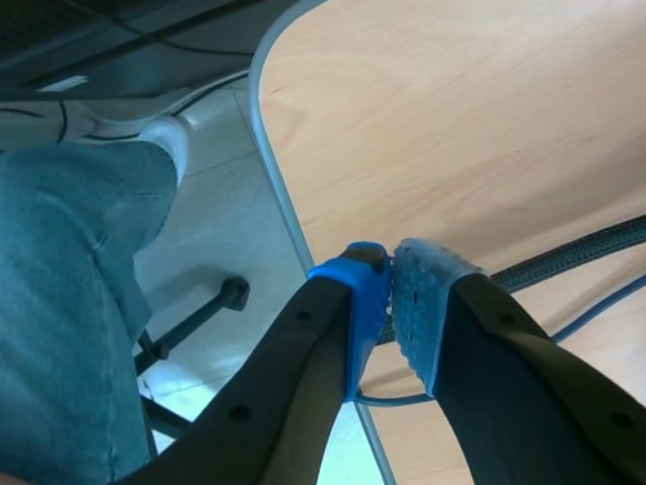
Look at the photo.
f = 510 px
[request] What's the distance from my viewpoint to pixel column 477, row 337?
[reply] The scene depth at pixel column 477, row 337 is 9.0 centimetres.
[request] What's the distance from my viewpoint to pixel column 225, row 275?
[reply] The scene depth at pixel column 225, row 275 is 109.6 centimetres.
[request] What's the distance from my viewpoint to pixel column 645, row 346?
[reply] The scene depth at pixel column 645, row 346 is 30.0 centimetres.
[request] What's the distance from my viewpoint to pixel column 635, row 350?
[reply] The scene depth at pixel column 635, row 350 is 30.2 centimetres.
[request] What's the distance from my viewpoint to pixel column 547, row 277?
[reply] The scene depth at pixel column 547, row 277 is 26.5 centimetres.
